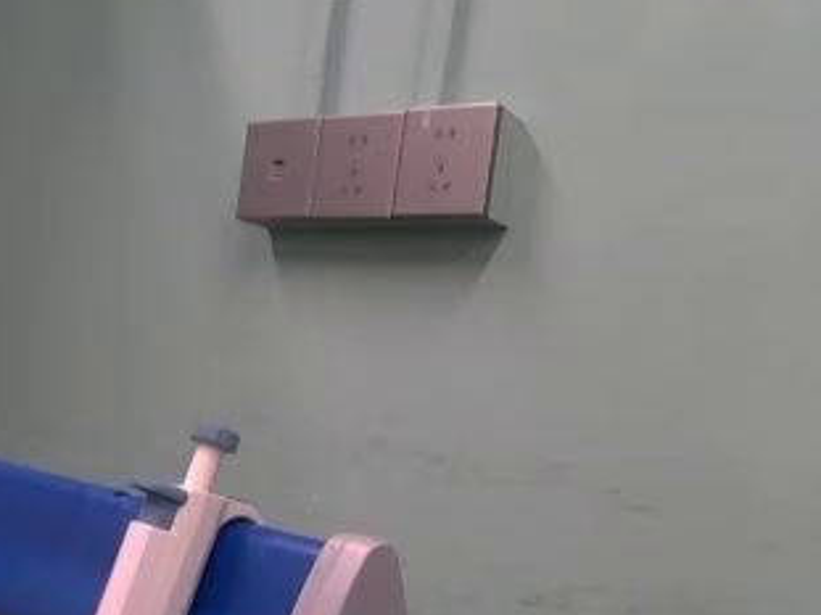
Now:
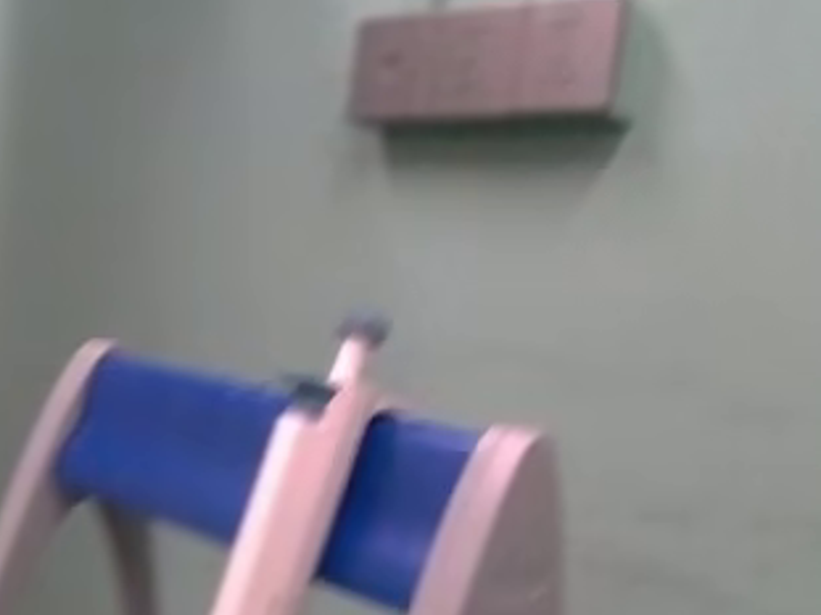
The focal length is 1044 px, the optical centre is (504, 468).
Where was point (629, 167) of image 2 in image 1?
[506, 271]
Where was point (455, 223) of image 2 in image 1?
[340, 320]
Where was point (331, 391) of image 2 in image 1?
[180, 500]
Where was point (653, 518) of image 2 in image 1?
[531, 610]
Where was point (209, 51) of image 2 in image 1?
[103, 149]
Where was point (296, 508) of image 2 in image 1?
[144, 614]
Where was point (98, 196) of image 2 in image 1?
out of view
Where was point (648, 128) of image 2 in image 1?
[524, 234]
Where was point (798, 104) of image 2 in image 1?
[661, 214]
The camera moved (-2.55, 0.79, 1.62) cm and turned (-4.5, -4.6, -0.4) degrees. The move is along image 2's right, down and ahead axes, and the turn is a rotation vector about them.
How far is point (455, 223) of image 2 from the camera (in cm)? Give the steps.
Same point in image 1: (340, 320)
Lens distortion: small
With the camera's turn undone = (340, 320) rotated by (4.5, 4.6, 0.4) degrees = (425, 236)
Parallax in x = 425 - 455 = -30 px
Pixels from centre = 425 - 504 = -79 px
Depth = (focal length * move right - pixels from centre * move ahead) / parallax = (1044 * (-2.55) - (-79) * 1.62) / (-30) = (-2662.2 - (-127.98)) / (-30) = -2534.22 / (-30) = 84.5 cm
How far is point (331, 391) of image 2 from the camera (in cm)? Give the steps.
Same point in image 1: (180, 500)
Lens distortion: small
With the camera's turn undone = (180, 500) rotated by (4.5, 4.6, 0.4) degrees = (270, 416)
Parallax in x = 270 - 331 = -61 px
Pixels from centre = 270 - 504 = -234 px
Depth = (focal length * move right - pixels from centre * move ahead) / parallax = (1044 * (-2.55) - (-234) * 1.62) / (-61) = (-2662.2 - (-379.08)) / (-61) = -2283.12 / (-61) = 37.4 cm
